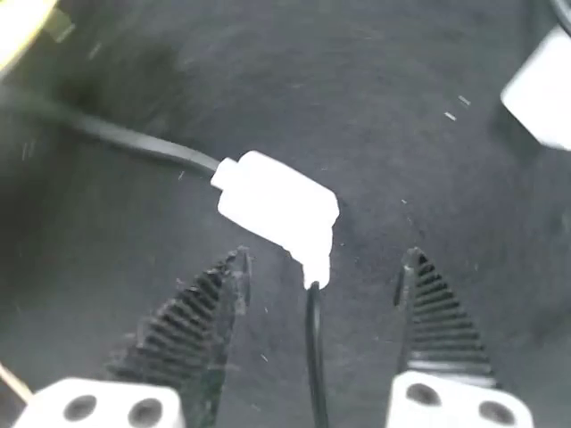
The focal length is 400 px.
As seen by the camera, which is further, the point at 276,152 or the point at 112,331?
the point at 112,331

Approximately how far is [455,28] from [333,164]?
7.8 centimetres

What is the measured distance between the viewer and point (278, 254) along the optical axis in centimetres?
21.6

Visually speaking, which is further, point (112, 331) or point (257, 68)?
point (112, 331)

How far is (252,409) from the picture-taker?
0.841 ft

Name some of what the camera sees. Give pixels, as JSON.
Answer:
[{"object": "white two-prong plug", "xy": [277, 205]}]

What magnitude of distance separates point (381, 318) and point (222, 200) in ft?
0.376

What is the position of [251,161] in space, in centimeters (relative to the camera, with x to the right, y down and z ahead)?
(-1.4, -2.2, 19.5)

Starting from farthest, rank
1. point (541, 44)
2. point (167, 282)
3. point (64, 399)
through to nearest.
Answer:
point (167, 282), point (541, 44), point (64, 399)

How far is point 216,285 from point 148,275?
0.408 feet

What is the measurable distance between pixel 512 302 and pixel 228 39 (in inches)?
8.14

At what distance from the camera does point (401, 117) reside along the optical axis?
189 millimetres

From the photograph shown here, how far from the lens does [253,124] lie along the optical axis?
189 mm

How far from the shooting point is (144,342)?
0.089 m

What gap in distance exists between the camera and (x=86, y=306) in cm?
22.6

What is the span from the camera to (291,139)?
0.192m

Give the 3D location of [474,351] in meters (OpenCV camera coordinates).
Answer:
(0.042, 0.031, 0.088)

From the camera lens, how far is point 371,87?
18.4cm
